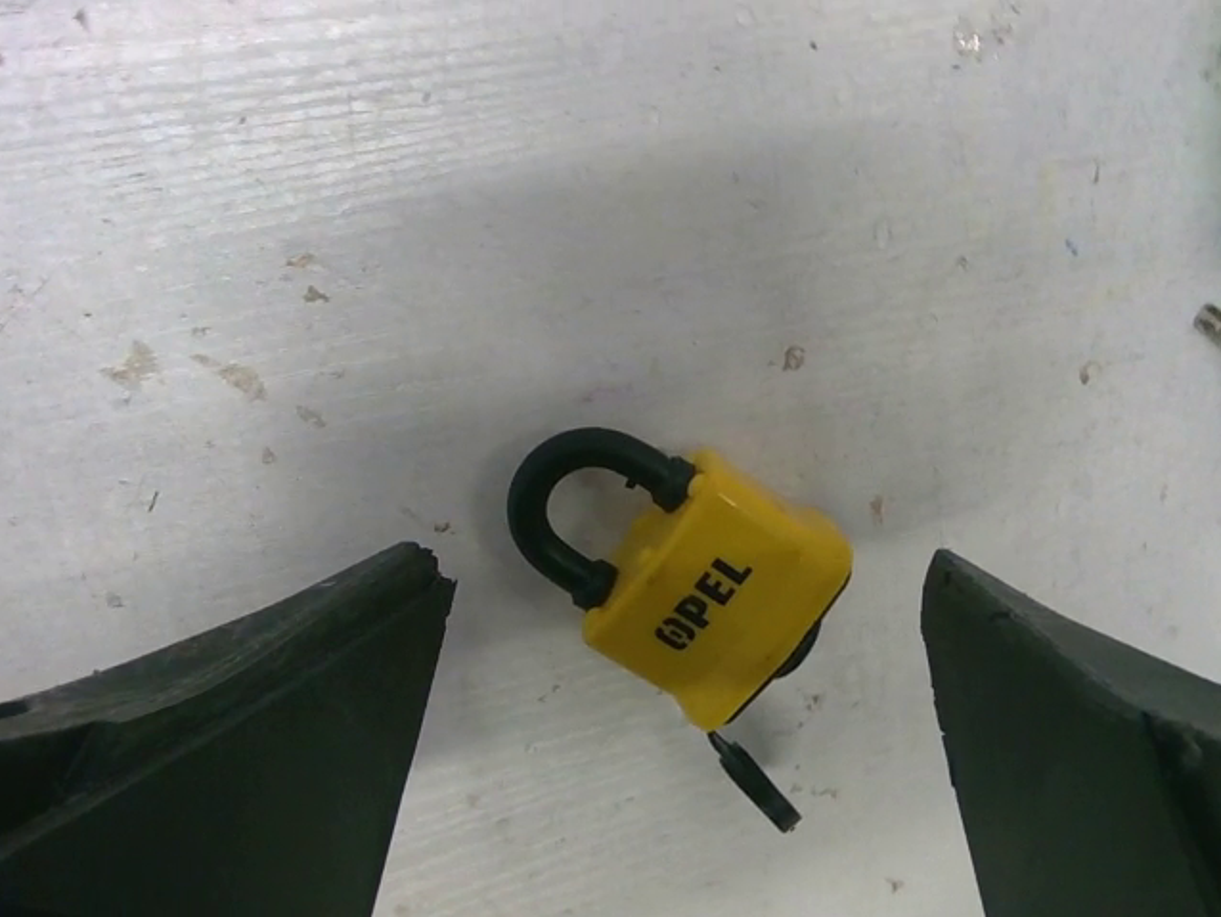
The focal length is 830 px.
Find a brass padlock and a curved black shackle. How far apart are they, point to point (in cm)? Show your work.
Brass padlock: pixel (716, 592), depth ≈ 16.2 cm
Curved black shackle: pixel (580, 448), depth ≈ 16.5 cm
Difference across the image ≈ 3.9 cm
Depth difference = 16.5 - 16.2 = 0.3 cm
Straight-line distance = sqrt(difference across the image^2 + depth difference^2) = sqrt(3.9^2 + 0.3^2) = 3.9 cm
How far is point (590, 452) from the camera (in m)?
0.17
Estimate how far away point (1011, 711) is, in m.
0.10
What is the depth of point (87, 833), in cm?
6.5
